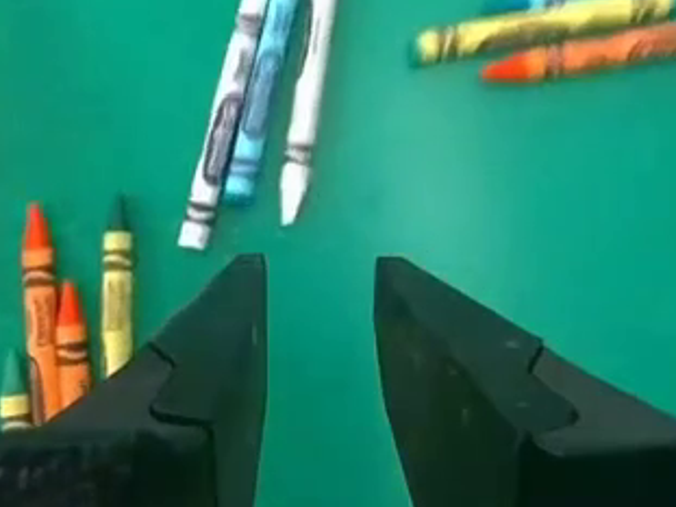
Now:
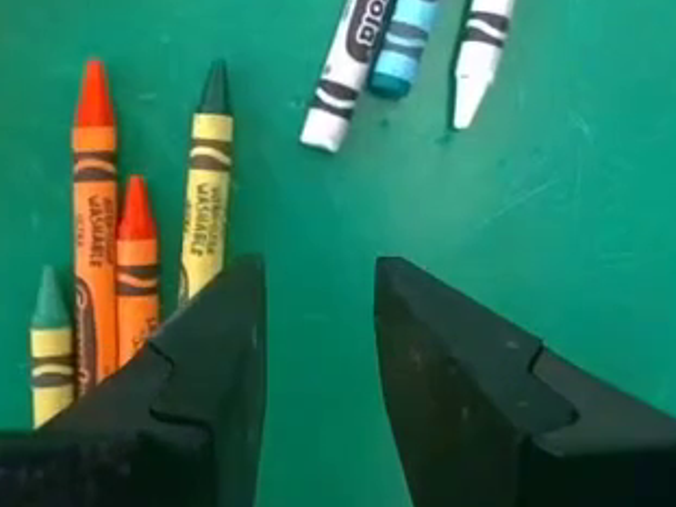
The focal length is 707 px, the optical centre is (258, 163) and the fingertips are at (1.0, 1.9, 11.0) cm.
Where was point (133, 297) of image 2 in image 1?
[70, 366]
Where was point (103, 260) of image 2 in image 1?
[46, 341]
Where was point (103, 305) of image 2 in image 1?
[48, 375]
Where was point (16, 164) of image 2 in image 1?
out of view
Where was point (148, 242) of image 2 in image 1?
[78, 326]
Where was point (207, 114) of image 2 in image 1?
[113, 231]
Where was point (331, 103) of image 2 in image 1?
[197, 217]
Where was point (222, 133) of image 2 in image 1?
[124, 244]
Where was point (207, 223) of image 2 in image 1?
[117, 308]
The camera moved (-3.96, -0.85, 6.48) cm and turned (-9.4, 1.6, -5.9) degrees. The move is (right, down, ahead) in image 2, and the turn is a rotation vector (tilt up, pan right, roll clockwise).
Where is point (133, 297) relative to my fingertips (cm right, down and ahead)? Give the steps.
Same point in image 1: (70, 366)
Lens distortion: small
With the camera's turn undone = (70, 366) rotated by (9.4, -1.6, 5.9) degrees = (41, 226)
Shift in x = 41 - 133 = -92 px
Pixels from centre = 41 - 258 = -217 px
Depth = (focal length * move right - pixels from centre * move ahead) / shift = (707 * (-3.96) - (-217) * 6.48) / (-92) = (-2799.72 - (-1406.16)) / (-92) = -1393.56 / (-92) = 15.1 cm
Right of the camera = (x - centre x) * depth / focal length = (133 - 258) * 15.1 / 707 = -2.7 cm
Down from the camera = (y - centre y) * depth / focal length = (297 - 163) * 15.1 / 707 = 2.9 cm
Offset = (right, down, depth) - fingertips = (-2.7, 2.9, 15.1) - (1.0, 1.9, 11.0) = (-3.7, 1.0, 4.1) cm
Between the fingers? no
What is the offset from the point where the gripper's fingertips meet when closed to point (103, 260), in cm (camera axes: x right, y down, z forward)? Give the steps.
Same point in image 1: (46, 341)
Lens distortion: small
With the camera's turn undone = (46, 341) rotated by (9.4, -1.6, 5.9) degrees = (19, 200)
Shift in x = 19 - 103 = -84 px
Pixels from centre = 19 - 258 = -239 px
Depth = (focal length * move right - pixels from centre * move ahead) / shift = (707 * (-3.96) - (-239) * 6.48) / (-84) = (-2799.72 - (-1548.72)) / (-84) = -1251 / (-84) = 14.9 cm
Right of the camera = (x - centre x) * depth / focal length = (103 - 258) * 14.9 / 707 = -3.3 cm
Down from the camera = (y - centre y) * depth / focal length = (260 - 163) * 14.9 / 707 = 2.0 cm
Offset = (right, down, depth) - fingertips = (-3.3, 2.0, 14.9) - (1.0, 1.9, 11.0) = (-4.3, 0.1, 3.9) cm
Between the fingers? no
